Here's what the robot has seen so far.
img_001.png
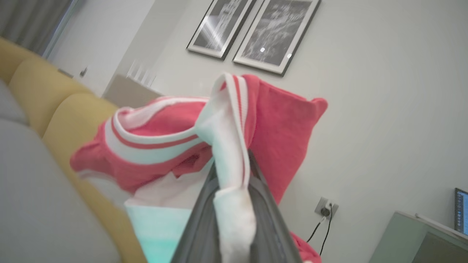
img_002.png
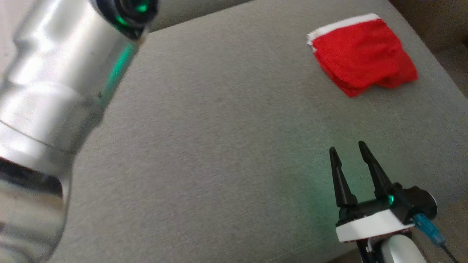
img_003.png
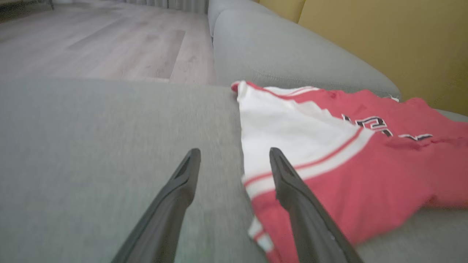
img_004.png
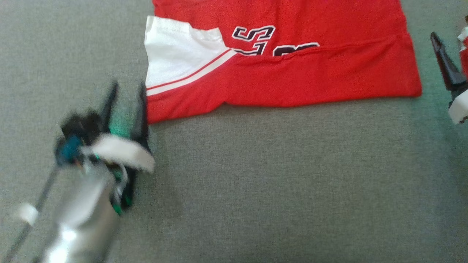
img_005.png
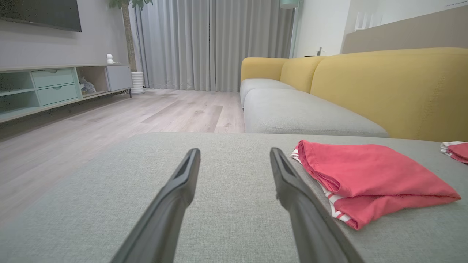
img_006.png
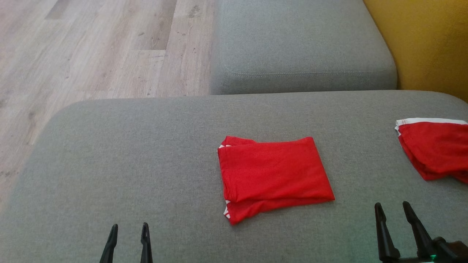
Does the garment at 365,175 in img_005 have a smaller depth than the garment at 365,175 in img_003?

no

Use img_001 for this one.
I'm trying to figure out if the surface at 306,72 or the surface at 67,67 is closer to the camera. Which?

surface at 306,72

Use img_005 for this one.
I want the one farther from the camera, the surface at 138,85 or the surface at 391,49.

surface at 138,85

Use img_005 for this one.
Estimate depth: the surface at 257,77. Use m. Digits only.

2.78

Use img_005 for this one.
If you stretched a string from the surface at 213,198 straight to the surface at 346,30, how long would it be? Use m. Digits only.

2.08

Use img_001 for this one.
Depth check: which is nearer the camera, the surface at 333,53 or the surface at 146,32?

surface at 333,53

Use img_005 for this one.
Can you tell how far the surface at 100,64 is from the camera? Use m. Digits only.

2.06

